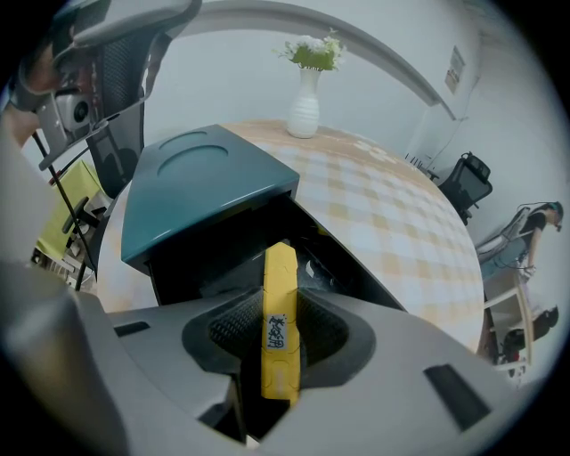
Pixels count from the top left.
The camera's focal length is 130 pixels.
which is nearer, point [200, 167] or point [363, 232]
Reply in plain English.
Point [200, 167] is nearer.
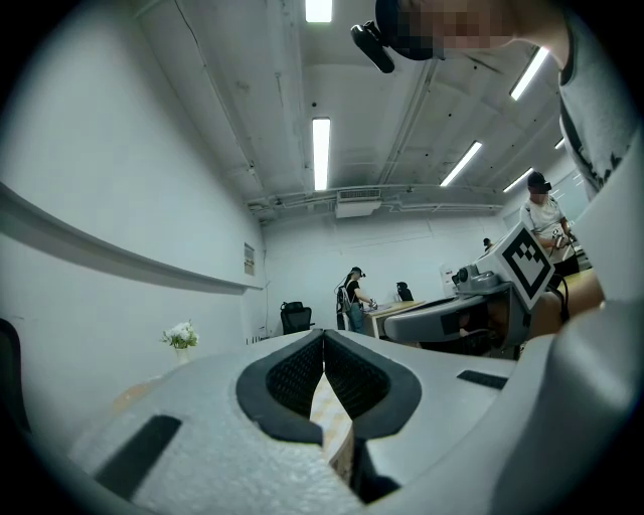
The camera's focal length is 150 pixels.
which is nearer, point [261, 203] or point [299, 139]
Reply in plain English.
Point [299, 139] is nearer.
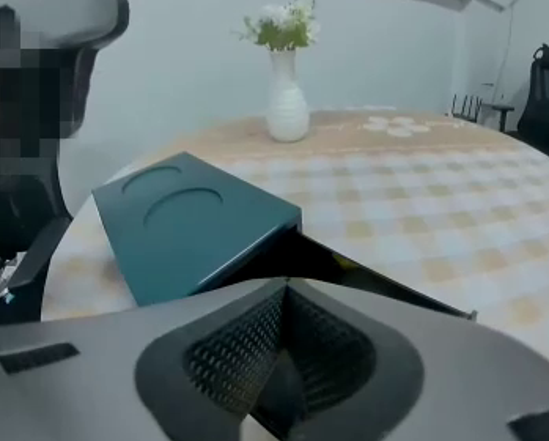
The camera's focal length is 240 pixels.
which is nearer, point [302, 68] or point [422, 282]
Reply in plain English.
Point [422, 282] is nearer.
